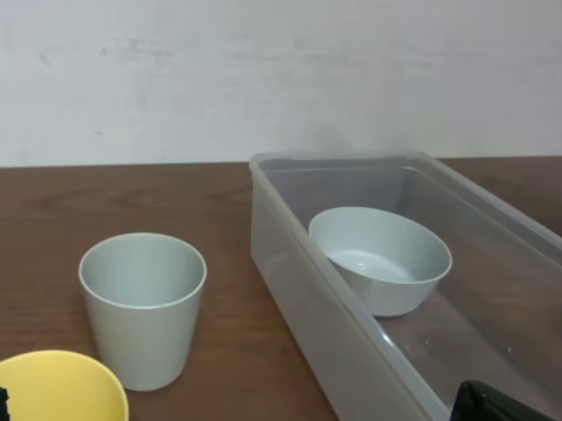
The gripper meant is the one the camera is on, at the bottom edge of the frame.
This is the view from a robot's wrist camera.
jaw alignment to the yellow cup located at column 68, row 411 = left by 3.0 inches; down by 4.2 inches
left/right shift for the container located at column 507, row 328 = right by 8.8 inches
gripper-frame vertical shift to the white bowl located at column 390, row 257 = down by 4.9 inches
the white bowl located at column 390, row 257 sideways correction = right by 6.1 inches
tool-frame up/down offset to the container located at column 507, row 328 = down by 5.7 inches
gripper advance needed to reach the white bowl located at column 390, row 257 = 12.0 inches
